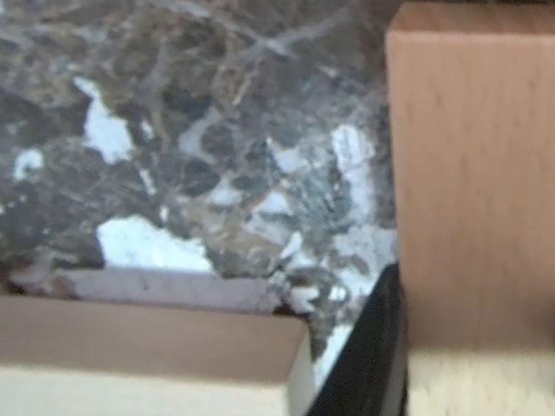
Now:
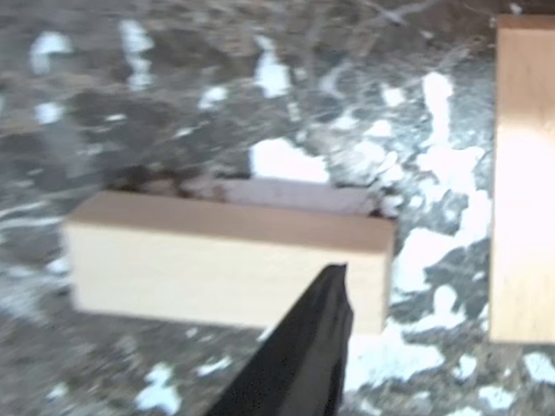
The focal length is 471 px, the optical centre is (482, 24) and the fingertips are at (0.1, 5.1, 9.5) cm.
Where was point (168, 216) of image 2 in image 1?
out of view
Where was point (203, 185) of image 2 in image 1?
[39, 277]
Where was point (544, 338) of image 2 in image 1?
out of view
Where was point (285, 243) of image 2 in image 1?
[140, 372]
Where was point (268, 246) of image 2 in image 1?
[115, 376]
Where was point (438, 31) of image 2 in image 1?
[345, 67]
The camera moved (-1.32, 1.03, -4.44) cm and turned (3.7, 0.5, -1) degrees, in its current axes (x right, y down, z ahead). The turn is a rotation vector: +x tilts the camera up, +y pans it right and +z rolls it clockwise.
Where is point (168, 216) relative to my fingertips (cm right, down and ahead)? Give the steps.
Match in image 1: out of view, so can't triangulate
Estimated depth ≈ 13.3 cm
Right of the camera ≈ -8.9 cm
Down from the camera ≈ 5.1 cm
From the fingertips = (right, down, depth) - fingertips = (-8.9, 5.1, 13.3) - (0.1, 5.1, 9.5) = (-9.0, 0.0, 3.8) cm
Between the fingers? no
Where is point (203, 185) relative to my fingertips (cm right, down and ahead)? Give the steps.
Match in image 1: (39, 277)
Lens distortion: small
Without the rotation = (39, 277) rotated by (-3.7, -0.5, 1) degrees = (9, 312)
Disparity in x = 9 - 203 = -194 px
Pixels from centre = 9 - 482 = -473 px
Depth = (focal length · move right - pixels from centre · move ahead) / disparity = (471 · (-1.32) - (-473) · (-4.44)) / (-194) = (-621.72 - 2100.12) / (-194) = -2721.84 / (-194) = 14.0 cm
Right of the camera ≈ -8.3 cm
Down from the camera ≈ 4.5 cm
From the fingertips = (right, down, depth) - fingertips = (-8.3, 4.5, 14.0) - (0.1, 5.1, 9.5) = (-8.4, -0.6, 4.5) cm
Between the fingers? no
